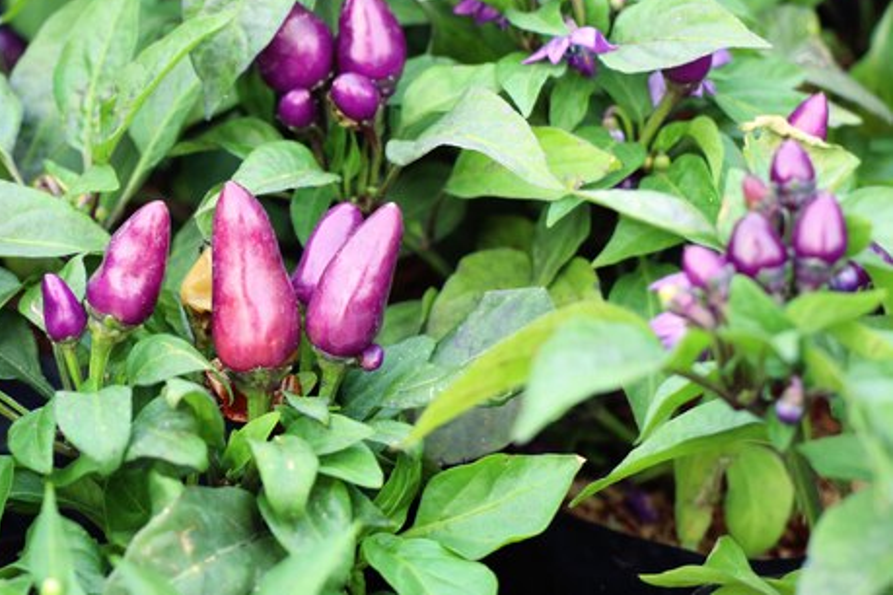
Question: Of the purple pepper near <250, 288> and the surface at <456, 34>, which lies nearer to the camera?
Answer: Between the purple pepper near <250, 288> and the surface at <456, 34>, the lens is nearest to the purple pepper near <250, 288>.

Question: Which is nearest the camera out of the cluster of purple peppers near <769, 249> and the surface at <312, 84>?
Answer: The cluster of purple peppers near <769, 249> and the surface at <312, 84> differ in depth, and the closer of them is the cluster of purple peppers near <769, 249>.

Question: Quick one: depth of the surface at <825, 244>? I need it in centimeters. Roughly is fine.
Answer: The camera is separated from the surface at <825, 244> by 40cm.

Question: Let me know the depth of the surface at <800, 382>. I need it in centimeters. Roughly is fine.
Answer: The surface at <800, 382> has a depth from the camera of 41cm.

Question: Between the cluster of purple peppers near <769, 249> and the surface at <456, 34>, what's the distance? I need it in centimeters. Roughly is fine.
Answer: As the crow flies, the cluster of purple peppers near <769, 249> to the surface at <456, 34> is 18cm.

Question: What is the true 3D distance from the purple pepper near <250, 288> to the surface at <800, 382>? I need it in centimeters. Roughly is fine.
Answer: The segment joining the purple pepper near <250, 288> and the surface at <800, 382> has a length of 11cm.

